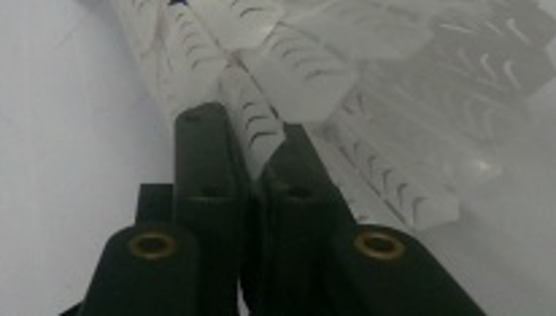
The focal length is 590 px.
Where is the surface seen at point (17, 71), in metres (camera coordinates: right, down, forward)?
(-0.073, -0.024, 0.156)

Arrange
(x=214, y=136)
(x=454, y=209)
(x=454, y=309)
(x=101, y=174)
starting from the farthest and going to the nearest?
(x=101, y=174) > (x=454, y=209) > (x=214, y=136) > (x=454, y=309)

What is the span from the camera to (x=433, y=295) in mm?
67

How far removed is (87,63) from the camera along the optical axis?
15.6 cm

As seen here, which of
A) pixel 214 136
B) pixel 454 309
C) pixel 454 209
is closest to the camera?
pixel 454 309

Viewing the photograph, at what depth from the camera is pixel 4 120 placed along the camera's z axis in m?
0.151

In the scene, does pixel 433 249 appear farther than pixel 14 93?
No

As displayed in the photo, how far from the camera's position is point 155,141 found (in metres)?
0.148

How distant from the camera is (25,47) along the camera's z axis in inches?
6.22

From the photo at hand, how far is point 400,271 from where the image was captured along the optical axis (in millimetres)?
71

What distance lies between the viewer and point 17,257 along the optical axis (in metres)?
0.139

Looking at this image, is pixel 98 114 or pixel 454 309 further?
pixel 98 114

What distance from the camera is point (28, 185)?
0.145 m

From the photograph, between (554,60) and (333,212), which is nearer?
(333,212)

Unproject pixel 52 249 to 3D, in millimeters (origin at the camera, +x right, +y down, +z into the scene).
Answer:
(-56, 23, 139)

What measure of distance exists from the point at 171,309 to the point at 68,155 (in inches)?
3.84

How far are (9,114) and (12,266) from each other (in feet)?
0.137

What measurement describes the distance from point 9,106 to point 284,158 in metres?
0.098

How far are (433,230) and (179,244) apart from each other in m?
0.068

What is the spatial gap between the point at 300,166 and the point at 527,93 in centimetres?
7.1

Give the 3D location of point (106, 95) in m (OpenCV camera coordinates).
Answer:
(-0.046, -0.017, 0.152)

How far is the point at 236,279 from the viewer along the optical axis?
80 millimetres

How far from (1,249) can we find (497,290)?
0.380 feet
